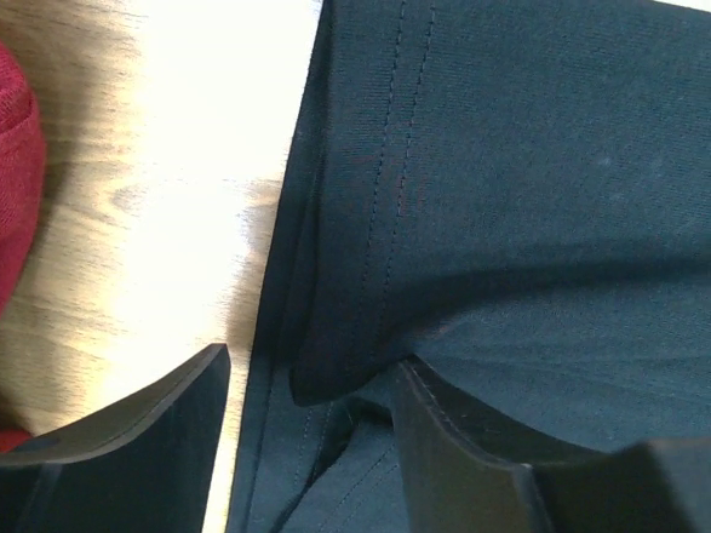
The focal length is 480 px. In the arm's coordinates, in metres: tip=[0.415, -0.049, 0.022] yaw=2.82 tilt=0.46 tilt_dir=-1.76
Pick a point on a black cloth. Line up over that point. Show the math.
Black cloth: pixel (494, 212)
Spot straight below the gripper: (306, 353)
Offset right in the picture ≈ 0.052 m
Offset up in the picture ≈ 0.046 m
Picture right, in the arm's axes = (cos(yaw), sin(yaw)) = (cos(2.82), sin(2.82)) = (-0.949, 0.316)
Picture up, in the arm's axes = (-sin(yaw), cos(yaw)) = (-0.316, -0.949)
Move = offset right * picture right + offset up * picture up = 0.052 * (-0.949, 0.316) + 0.046 * (-0.316, -0.949) = (-0.064, -0.027) m
Target = tip + move = (0.415, -0.049) + (-0.064, -0.027) = (0.351, -0.076) m
Length of the move = sqrt((-0.064)^2 + (-0.027)^2) = 0.069 m
Lined up before moving (within 0.02 m)? 0.069 >= 0.02, so no
